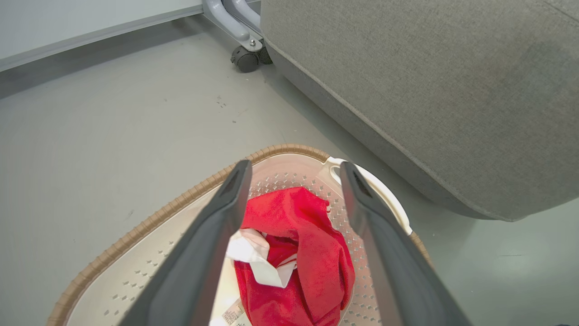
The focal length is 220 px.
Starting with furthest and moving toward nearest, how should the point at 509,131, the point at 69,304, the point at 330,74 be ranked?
the point at 330,74 > the point at 509,131 > the point at 69,304

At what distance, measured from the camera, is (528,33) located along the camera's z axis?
0.627 feet

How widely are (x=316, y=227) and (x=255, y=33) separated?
0.48 m

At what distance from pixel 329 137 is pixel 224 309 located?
0.35m

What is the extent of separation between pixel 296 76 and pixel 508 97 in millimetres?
317

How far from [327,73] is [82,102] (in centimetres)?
48.0

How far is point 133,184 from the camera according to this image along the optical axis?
0.36 meters

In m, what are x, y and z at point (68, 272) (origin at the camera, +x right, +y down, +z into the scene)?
(-0.300, 0.159, 0.279)

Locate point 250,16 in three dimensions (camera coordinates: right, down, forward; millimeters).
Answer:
(-101, -361, 566)

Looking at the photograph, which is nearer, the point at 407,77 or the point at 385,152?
the point at 407,77

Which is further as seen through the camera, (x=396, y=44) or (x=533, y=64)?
(x=396, y=44)

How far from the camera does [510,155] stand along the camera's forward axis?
0.24 m

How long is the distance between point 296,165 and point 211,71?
383 millimetres

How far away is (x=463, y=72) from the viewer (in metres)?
0.23

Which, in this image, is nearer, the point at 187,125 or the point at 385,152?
the point at 385,152

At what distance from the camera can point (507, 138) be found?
0.23 m

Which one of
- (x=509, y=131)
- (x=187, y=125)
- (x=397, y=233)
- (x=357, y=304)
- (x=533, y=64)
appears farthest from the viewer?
(x=187, y=125)

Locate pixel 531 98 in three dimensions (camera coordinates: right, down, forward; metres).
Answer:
(0.236, -0.056, 0.204)

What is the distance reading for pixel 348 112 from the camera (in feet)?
1.25

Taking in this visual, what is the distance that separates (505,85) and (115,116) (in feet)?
1.95

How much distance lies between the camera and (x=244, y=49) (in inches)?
20.23

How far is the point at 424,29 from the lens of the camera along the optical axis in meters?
0.24

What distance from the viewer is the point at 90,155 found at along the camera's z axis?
369 mm
